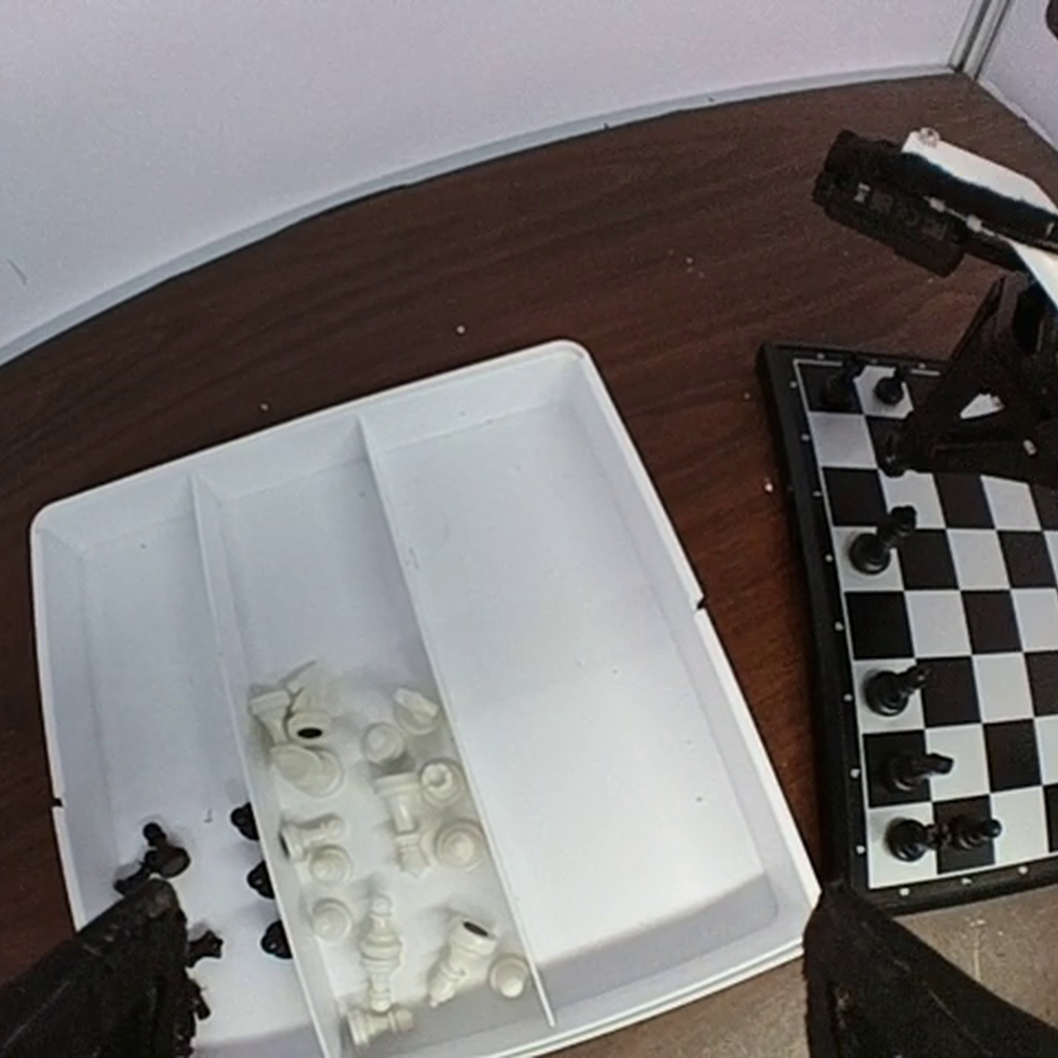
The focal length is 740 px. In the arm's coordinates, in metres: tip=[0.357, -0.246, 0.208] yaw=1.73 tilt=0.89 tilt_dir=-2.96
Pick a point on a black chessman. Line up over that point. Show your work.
Black chessman: at (873, 549)
Going straight down, the gripper lands at: (510, 909)
Offset right in the picture ≈ 0.163 m
Offset up in the picture ≈ 0.141 m
Picture right, in the arm's axes = (cos(yaw), sin(yaw)) = (cos(1.73), sin(1.73)) = (-0.159, 0.987)
Picture up, in the arm's axes = (-sin(yaw), cos(yaw)) = (-0.987, -0.159)
Move = offset right * picture right + offset up * picture up = 0.163 * (-0.159, 0.987) + 0.141 * (-0.987, -0.159) = (-0.165, 0.138) m
New position = tip + move = (0.357, -0.246) + (-0.165, 0.138) = (0.192, -0.108) m
Length of the move = sqrt((-0.165)^2 + 0.138^2) = 0.215 m
Lined up before the move (within 0.02 m)? 0.215 >= 0.02, so no
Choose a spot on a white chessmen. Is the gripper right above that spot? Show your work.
White chessmen: at (472, 942)
Going straight down, the gripper lands at: (510, 909)
Offset right in the picture ≈ -0.013 m
Offset up in the picture ≈ -0.012 m
Picture right, in the arm's axes = (cos(yaw), sin(yaw)) = (cos(1.73), sin(1.73)) = (-0.159, 0.987)
Picture up, in the arm's axes = (-sin(yaw), cos(yaw)) = (-0.987, -0.159)
Move = offset right * picture right + offset up * picture up = -0.013 * (-0.159, 0.987) + (-0.012) * (-0.987, -0.159) = (0.014, -0.011) m
New position = tip + move = (0.357, -0.246) + (0.014, -0.011) = (0.371, -0.257) m
Length of the move = sqrt(0.014^2 + (-0.011)^2) = 0.018 m
Lined up (within 0.02 m)? 0.018 < 0.02, so yes
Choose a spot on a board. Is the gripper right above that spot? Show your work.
Board: at (1030, 605)
Going straight down, the gripper lands at: (510, 909)
Offset right in the picture ≈ 0.253 m
Offset up in the picture ≈ 0.114 m
Picture right, in the arm's axes = (cos(yaw), sin(yaw)) = (cos(1.73), sin(1.73)) = (-0.159, 0.987)
Picture up, in the arm's axes = (-sin(yaw), cos(yaw)) = (-0.987, -0.159)
Move = offset right * picture right + offset up * picture up = 0.253 * (-0.159, 0.987) + 0.114 * (-0.987, -0.159) = (-0.153, 0.232) m
New position = tip + move = (0.357, -0.246) + (-0.153, 0.232) = (0.204, -0.014) m
Length of the move = sqrt((-0.153)^2 + 0.232^2) = 0.278 m
Lined up (within 0.02 m)? 0.278 >= 0.02, so no
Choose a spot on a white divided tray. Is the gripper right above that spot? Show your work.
White divided tray: at (457, 538)
Going straight down, the gripper lands at: (510, 909)
Offset right in the picture ≈ -0.022 m
Offset up in the picture ≈ 0.159 m
Picture right, in the arm's axes = (cos(yaw), sin(yaw)) = (cos(1.73), sin(1.73)) = (-0.159, 0.987)
Picture up, in the arm's axes = (-sin(yaw), cos(yaw)) = (-0.987, -0.159)
Move = offset right * picture right + offset up * picture up = -0.022 * (-0.159, 0.987) + 0.159 * (-0.987, -0.159) = (-0.153, -0.047) m
New position = tip + move = (0.357, -0.246) + (-0.153, -0.047) = (0.204, -0.293) m
Length of the move = sqrt((-0.153)^2 + (-0.047)^2) = 0.160 m
Lined up (within 0.02 m)? 0.160 >= 0.02, so no
